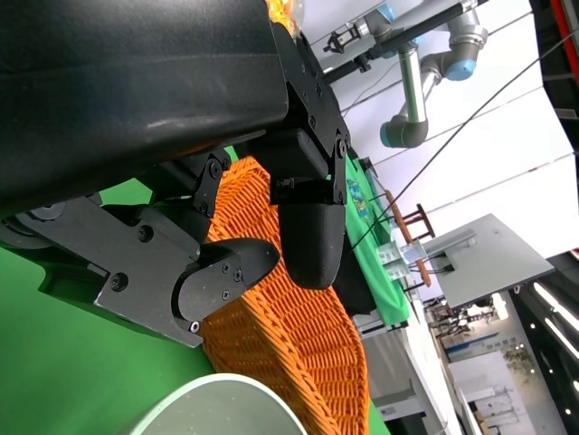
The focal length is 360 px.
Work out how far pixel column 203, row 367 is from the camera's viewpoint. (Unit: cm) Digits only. 30.9
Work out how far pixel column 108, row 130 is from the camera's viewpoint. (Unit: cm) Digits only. 6.3
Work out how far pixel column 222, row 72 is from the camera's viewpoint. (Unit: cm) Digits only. 8.4
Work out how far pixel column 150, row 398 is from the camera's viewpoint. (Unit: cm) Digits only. 25.0
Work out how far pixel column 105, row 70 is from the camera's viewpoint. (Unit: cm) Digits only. 6.2
